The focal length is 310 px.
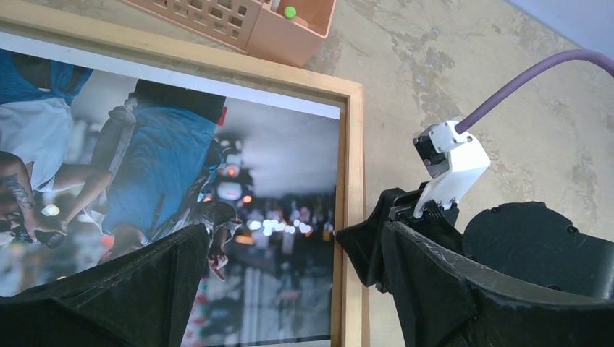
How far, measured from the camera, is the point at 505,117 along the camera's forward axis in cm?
54.6

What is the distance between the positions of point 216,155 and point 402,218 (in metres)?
0.204

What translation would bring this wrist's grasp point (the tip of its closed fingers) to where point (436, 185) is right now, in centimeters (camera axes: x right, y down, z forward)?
(10.5, -1.8, 9.4)

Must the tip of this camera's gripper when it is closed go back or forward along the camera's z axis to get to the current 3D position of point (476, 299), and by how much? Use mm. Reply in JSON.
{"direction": "back", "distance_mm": 78}

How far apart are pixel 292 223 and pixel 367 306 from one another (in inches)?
5.61

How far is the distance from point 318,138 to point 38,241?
0.964 ft

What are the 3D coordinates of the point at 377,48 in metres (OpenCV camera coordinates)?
(0.096, -0.186, 0.452)

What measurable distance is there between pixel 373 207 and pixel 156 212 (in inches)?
10.05

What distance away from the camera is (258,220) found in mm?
344

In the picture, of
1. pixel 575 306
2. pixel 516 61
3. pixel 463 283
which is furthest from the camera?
pixel 516 61

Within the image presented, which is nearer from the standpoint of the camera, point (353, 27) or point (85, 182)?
point (85, 182)

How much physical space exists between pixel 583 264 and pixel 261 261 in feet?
0.888

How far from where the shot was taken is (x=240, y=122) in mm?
353

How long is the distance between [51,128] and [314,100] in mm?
274

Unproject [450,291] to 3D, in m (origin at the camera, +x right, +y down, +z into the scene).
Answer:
(0.037, 0.031, 0.083)

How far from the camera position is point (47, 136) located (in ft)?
0.922

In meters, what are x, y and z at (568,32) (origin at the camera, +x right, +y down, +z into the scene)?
(0.564, -0.318, 0.677)

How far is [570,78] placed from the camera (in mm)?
650

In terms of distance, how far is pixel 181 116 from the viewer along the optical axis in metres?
0.329

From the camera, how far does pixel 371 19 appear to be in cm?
45.6

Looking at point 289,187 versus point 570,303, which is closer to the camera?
point 570,303

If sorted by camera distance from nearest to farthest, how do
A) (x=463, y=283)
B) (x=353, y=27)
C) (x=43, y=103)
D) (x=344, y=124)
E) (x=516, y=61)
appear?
(x=463, y=283) < (x=43, y=103) < (x=344, y=124) < (x=353, y=27) < (x=516, y=61)

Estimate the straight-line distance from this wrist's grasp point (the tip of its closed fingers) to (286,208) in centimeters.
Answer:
21.2

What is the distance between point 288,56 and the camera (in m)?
0.366

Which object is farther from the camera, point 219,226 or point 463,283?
point 219,226

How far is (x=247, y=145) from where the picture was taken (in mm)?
352

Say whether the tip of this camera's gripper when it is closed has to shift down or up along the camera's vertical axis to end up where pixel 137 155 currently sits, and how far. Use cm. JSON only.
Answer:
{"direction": "up", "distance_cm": 4.6}
